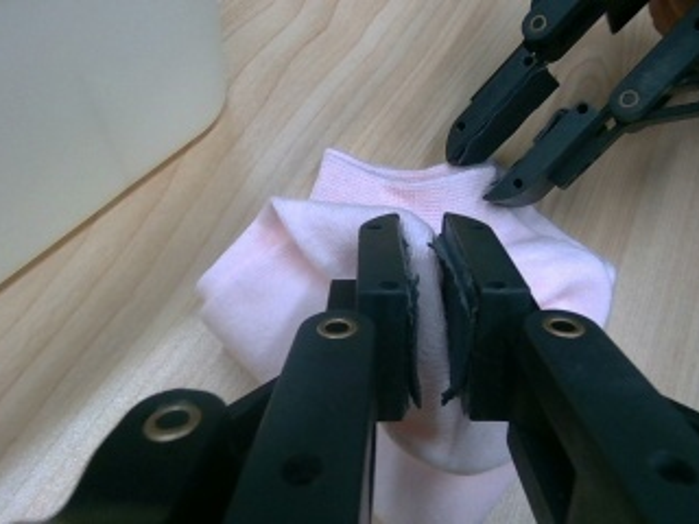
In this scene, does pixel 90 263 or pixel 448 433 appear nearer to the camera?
pixel 448 433

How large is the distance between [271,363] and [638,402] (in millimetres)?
69

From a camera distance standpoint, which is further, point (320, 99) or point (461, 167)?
point (320, 99)

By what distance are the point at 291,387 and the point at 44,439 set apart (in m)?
0.094

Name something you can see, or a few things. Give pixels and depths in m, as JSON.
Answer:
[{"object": "sock", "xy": [285, 252], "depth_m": 0.110}]

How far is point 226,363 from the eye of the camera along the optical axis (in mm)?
133

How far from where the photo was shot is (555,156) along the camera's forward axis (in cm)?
13.6

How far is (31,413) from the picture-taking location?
0.124 metres

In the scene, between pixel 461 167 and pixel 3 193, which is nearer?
pixel 3 193

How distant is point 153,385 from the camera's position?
12.9 centimetres

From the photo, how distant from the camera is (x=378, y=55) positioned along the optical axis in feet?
0.647

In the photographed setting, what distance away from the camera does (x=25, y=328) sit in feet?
0.441

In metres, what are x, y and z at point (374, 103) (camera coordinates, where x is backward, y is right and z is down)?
(-0.184, 0.010, -0.062)

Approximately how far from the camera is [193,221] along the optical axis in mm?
154

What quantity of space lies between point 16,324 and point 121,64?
75 millimetres

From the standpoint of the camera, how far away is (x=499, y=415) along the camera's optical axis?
0.262ft

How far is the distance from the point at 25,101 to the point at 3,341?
0.065 metres

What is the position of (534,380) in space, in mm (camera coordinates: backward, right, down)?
(-65, 26, 17)
